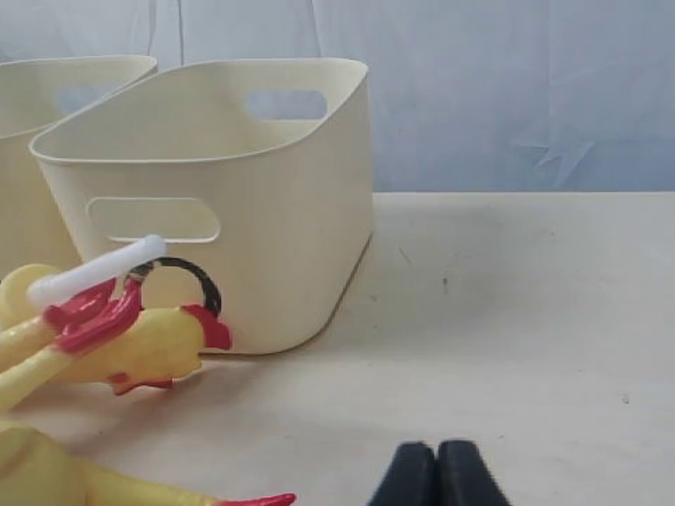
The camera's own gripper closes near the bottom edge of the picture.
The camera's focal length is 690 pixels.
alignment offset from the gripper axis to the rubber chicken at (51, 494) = 0.168 meters to the left; 0.113 meters down
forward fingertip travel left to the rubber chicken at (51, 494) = 0.161 meters
